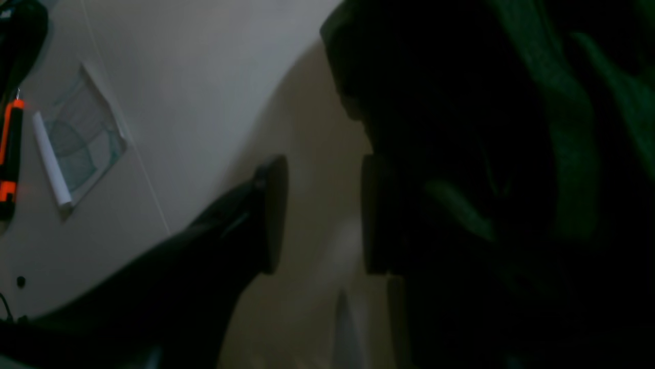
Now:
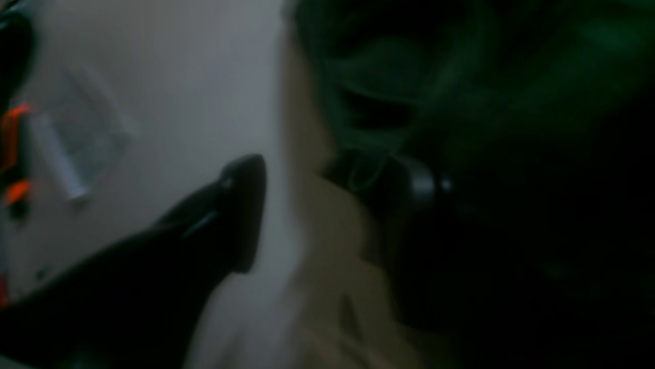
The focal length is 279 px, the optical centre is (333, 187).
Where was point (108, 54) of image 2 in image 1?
[111, 54]
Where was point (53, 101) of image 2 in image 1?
[49, 100]
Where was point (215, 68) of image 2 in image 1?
[225, 76]
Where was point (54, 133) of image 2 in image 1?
[47, 133]
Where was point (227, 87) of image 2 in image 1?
[238, 97]
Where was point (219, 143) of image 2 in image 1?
[225, 156]
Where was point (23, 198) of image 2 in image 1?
[10, 199]
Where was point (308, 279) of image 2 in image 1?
[315, 311]
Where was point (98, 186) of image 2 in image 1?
[90, 192]
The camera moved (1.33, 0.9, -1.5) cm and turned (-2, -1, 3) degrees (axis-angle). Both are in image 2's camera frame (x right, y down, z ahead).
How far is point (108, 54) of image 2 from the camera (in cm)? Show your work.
Match in image 1: (111, 54)
Lens distortion: small
Corrected for the turn = (111, 54) rotated by (2, 1, -3) degrees = (108, 56)
Parallax in y = 56 − 54 = 2 px, too small to triangulate
Depth ≈ 27.7 cm
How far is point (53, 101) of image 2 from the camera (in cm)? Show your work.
Match in image 1: (49, 100)
Lens distortion: small
Corrected for the turn = (49, 100) rotated by (2, 1, -3) degrees = (51, 106)
Parallax in y = 106 − 101 = 5 px, too small to triangulate
Depth ≈ 30.7 cm
